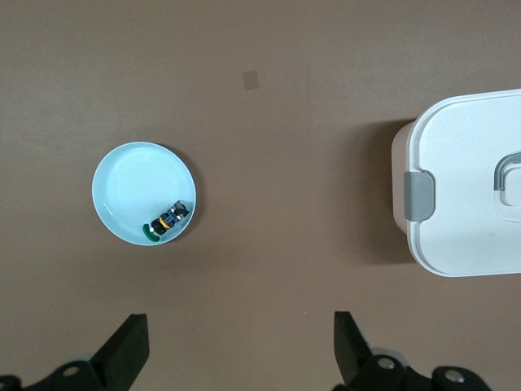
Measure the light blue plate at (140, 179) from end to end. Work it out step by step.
Actual size ≈ 18.4 cm
Endpoints: (106, 156), (181, 231)
Size in pixels = √((181 − 106)² + (231 − 156)²) = 106 px
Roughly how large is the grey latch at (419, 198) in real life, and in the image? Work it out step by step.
Actual size ≈ 6.3 cm
Endpoints: (419, 172), (419, 221)
Size in pixels = 221 − 172 = 49 px
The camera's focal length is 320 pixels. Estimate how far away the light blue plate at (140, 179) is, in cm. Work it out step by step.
Distance = focal length × actual size / size in pixels = 320 × 18.4 / 106 = 55.5 cm
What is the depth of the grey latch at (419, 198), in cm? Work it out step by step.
Distance = focal length × actual size / size in pixels = 320 × 6.3 / 49 = 41.1 cm
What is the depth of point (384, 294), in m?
0.587
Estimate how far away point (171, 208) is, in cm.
54.5
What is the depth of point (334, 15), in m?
0.507
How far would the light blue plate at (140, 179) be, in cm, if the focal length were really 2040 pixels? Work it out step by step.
Distance = focal length × actual size / size in pixels = 2040 × 18.4 / 106 = 354.1 cm
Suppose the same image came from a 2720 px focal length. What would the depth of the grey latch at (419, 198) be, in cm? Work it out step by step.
Distance = focal length × actual size / size in pixels = 2720 × 6.3 / 49 = 349.7 cm
